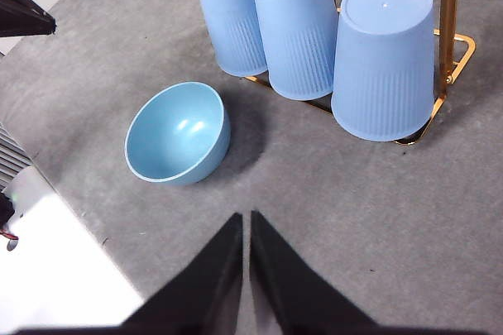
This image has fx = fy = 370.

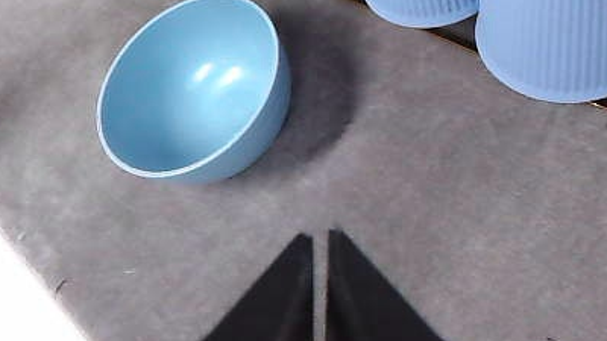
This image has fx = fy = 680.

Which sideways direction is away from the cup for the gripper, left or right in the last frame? left
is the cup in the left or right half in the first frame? right
